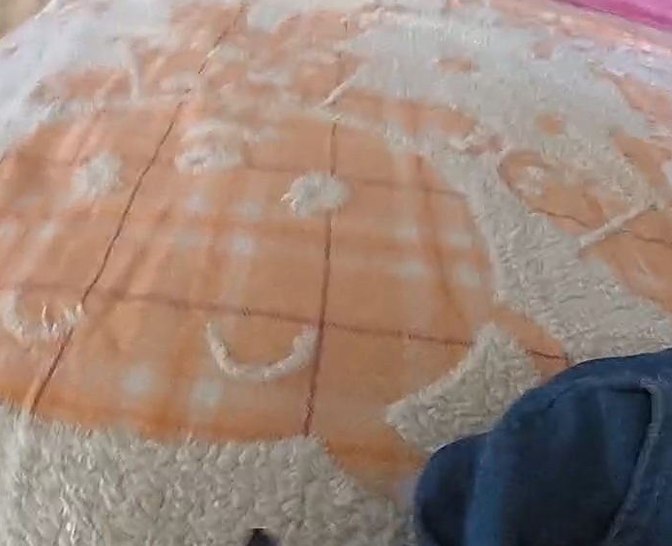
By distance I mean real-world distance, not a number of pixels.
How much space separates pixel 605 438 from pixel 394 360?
0.209ft

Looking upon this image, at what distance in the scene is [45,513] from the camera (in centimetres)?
12.4

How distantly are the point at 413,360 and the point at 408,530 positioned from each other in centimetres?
5.2

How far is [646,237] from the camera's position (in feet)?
0.753

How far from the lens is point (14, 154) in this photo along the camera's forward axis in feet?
0.797

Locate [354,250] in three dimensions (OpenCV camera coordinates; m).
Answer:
(0.006, -0.008, 0.202)

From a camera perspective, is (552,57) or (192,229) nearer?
(192,229)

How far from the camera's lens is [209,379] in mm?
157

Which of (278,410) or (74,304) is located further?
(74,304)

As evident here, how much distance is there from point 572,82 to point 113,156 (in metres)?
0.277

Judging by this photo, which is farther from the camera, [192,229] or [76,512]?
[192,229]

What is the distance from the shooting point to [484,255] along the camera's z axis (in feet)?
0.676

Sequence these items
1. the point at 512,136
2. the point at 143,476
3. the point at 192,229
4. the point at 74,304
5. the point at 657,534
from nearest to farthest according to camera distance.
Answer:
the point at 657,534
the point at 143,476
the point at 74,304
the point at 192,229
the point at 512,136

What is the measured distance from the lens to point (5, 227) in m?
0.202

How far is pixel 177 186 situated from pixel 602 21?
47.8 centimetres

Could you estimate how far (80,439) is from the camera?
0.459 ft

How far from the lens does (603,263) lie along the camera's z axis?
212 millimetres

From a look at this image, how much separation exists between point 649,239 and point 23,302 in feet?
0.788

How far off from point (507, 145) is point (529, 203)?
48 millimetres

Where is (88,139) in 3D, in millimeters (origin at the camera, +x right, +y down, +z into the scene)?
(-112, -65, 251)

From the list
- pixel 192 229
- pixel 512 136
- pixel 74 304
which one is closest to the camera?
pixel 74 304

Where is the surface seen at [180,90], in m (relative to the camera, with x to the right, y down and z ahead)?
(-0.080, -0.096, 0.290)

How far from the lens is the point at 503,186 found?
0.243 meters
